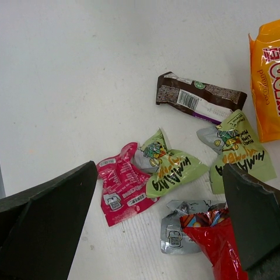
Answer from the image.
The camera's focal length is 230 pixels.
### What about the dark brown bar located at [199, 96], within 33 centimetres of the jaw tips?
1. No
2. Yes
2

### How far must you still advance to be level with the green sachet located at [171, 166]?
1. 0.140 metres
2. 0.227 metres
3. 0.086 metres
3

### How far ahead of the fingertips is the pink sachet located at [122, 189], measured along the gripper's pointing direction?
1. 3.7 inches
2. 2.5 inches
2

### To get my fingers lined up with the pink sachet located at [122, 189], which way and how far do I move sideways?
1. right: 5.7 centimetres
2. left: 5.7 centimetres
2

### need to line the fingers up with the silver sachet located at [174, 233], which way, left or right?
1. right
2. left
1

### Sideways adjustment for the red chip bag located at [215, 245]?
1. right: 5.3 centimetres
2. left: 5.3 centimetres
1

